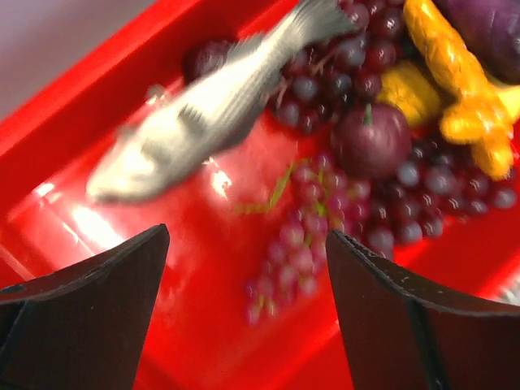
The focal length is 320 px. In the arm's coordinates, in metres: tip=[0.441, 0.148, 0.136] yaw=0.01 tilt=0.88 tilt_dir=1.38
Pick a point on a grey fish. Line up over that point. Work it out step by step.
Grey fish: pixel (203, 114)
Going straight down, the gripper lands at: (220, 214)
Offset right in the picture ~ -0.018 m
Offset up in the picture ~ 0.065 m
Picture right, in the arm's axes = (cos(yaw), sin(yaw)) = (cos(0.01), sin(0.01)) = (1.000, 0.010)
Picture up, in the arm's axes = (-sin(yaw), cos(yaw)) = (-0.010, 1.000)
Move = offset right * picture right + offset up * picture up = -0.018 * (1.000, 0.010) + 0.065 * (-0.010, 1.000) = (-0.019, 0.065) m
Goal = tip + move = (0.441, 0.148) + (-0.019, 0.065) = (0.422, 0.213) m
Length of the move = sqrt((-0.019)**2 + 0.065**2) = 0.068 m
Lined up already (within 0.02 m)? 0.068 >= 0.02, so no
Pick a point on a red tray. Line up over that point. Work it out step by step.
Red tray: pixel (203, 292)
Going straight down, the gripper lands at: (220, 214)
Offset right in the picture ~ -0.014 m
Offset up in the picture ~ -0.065 m
Picture right, in the arm's axes = (cos(yaw), sin(yaw)) = (cos(0.01), sin(0.01)) = (1.000, 0.010)
Picture up, in the arm's axes = (-sin(yaw), cos(yaw)) = (-0.010, 1.000)
Move = offset right * picture right + offset up * picture up = -0.014 * (1.000, 0.010) + (-0.065) * (-0.010, 1.000) = (-0.013, -0.065) m
Goal = tip + move = (0.441, 0.148) + (-0.013, -0.065) = (0.428, 0.083) m
Length of the move = sqrt((-0.013)**2 + (-0.065)**2) = 0.066 m
Lined up already (within 0.02 m)? 0.066 >= 0.02, so no
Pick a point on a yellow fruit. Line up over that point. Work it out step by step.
Yellow fruit: pixel (470, 110)
Going straight down, the gripper lands at: (220, 214)
Offset right in the picture ~ 0.142 m
Offset up in the picture ~ 0.072 m
Picture right, in the arm's axes = (cos(yaw), sin(yaw)) = (cos(0.01), sin(0.01)) = (1.000, 0.010)
Picture up, in the arm's axes = (-sin(yaw), cos(yaw)) = (-0.010, 1.000)
Move = offset right * picture right + offset up * picture up = 0.142 * (1.000, 0.010) + 0.072 * (-0.010, 1.000) = (0.141, 0.073) m
Goal = tip + move = (0.441, 0.148) + (0.141, 0.073) = (0.582, 0.221) m
Length of the move = sqrt(0.141**2 + 0.073**2) = 0.159 m
Lined up already (within 0.02 m)? 0.159 >= 0.02, so no
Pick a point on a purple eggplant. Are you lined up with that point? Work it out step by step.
Purple eggplant: pixel (487, 24)
Going straight down, the gripper lands at: (220, 214)
Offset right in the picture ~ 0.170 m
Offset up in the picture ~ 0.134 m
Picture right, in the arm's axes = (cos(yaw), sin(yaw)) = (cos(0.01), sin(0.01)) = (1.000, 0.010)
Picture up, in the arm's axes = (-sin(yaw), cos(yaw)) = (-0.010, 1.000)
Move = offset right * picture right + offset up * picture up = 0.170 * (1.000, 0.010) + 0.134 * (-0.010, 1.000) = (0.169, 0.136) m
Goal = tip + move = (0.441, 0.148) + (0.169, 0.136) = (0.610, 0.284) m
Length of the move = sqrt(0.169**2 + 0.136**2) = 0.217 m
Lined up (within 0.02 m)? 0.217 >= 0.02, so no
